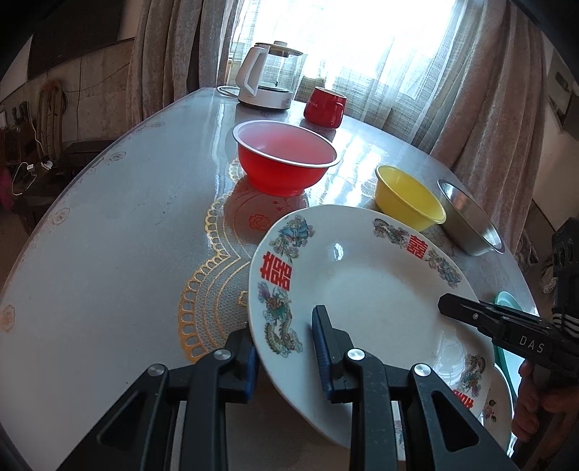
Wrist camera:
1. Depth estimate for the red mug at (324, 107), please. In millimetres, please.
404 mm.
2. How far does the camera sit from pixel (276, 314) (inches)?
4.2 in.
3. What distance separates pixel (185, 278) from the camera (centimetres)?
14.4 cm.
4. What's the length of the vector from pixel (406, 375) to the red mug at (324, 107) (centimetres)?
49.7 cm.
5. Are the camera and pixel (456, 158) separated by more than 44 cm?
Yes.
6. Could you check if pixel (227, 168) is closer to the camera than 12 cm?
No.
